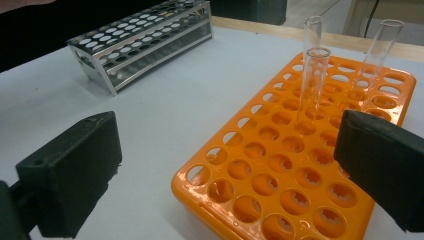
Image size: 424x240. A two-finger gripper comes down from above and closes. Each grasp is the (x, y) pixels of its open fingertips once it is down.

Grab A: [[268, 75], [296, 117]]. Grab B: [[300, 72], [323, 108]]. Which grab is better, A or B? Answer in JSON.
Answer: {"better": "B", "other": "slips"}

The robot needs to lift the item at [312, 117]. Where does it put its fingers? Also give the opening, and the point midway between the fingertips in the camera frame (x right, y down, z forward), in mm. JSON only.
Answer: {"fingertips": [[281, 103], [338, 74]], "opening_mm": 61, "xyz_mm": [78, -25, 169]}

